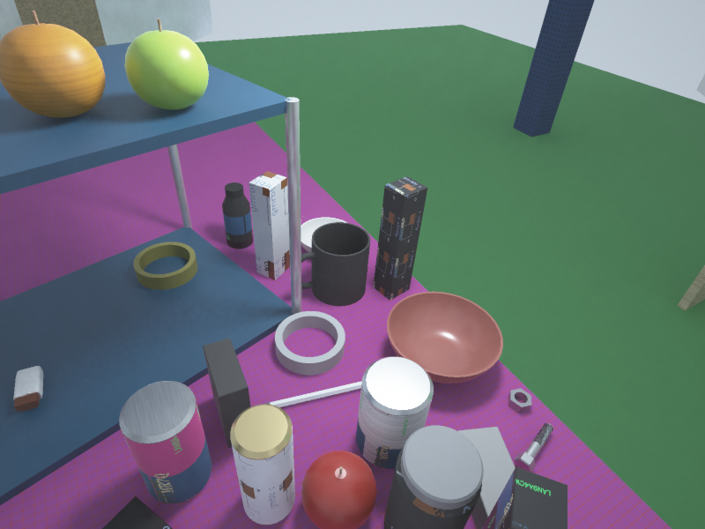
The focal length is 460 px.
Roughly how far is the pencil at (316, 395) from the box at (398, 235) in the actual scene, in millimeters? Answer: 246 millimeters.
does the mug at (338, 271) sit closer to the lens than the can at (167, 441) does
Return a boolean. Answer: False
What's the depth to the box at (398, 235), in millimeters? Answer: 652 millimeters.
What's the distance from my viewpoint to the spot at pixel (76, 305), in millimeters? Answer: 664 millimeters.
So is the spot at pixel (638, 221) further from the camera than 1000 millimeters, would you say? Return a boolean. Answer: True
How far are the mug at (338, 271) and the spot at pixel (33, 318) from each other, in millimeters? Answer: 431 millimeters.
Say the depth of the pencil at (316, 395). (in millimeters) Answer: 573 millimeters.
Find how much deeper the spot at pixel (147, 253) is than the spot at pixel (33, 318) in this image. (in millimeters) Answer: 97 millimeters.
